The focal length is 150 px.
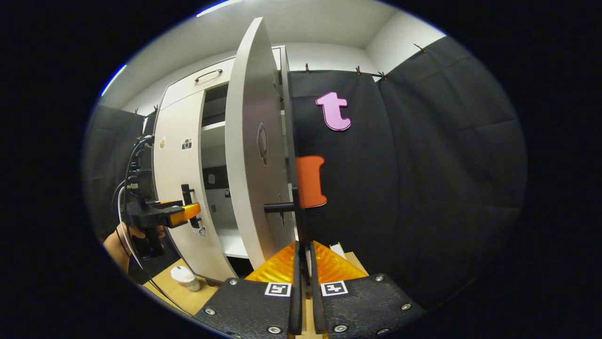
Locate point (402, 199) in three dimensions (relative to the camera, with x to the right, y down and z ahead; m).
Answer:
(0.386, 0.114, 0.480)

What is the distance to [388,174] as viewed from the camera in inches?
19.32

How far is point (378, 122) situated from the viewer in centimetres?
49.6

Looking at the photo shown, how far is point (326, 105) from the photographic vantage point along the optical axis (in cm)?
48.6

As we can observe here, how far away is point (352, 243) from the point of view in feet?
1.58

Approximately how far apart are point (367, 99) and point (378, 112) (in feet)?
0.26

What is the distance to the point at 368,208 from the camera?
19.13 inches

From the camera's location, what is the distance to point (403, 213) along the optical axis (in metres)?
0.47

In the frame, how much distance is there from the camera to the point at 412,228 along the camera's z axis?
42.8 cm

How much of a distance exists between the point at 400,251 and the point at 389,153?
1.516ft

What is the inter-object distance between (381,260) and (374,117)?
0.67 meters

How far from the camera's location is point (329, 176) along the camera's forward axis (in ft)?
1.58

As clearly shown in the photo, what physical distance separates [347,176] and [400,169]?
8.87 inches

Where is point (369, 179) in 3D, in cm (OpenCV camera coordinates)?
(23.7, 2.4, 48.8)

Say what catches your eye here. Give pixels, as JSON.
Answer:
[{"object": "wooden floor", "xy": [207, 294]}]
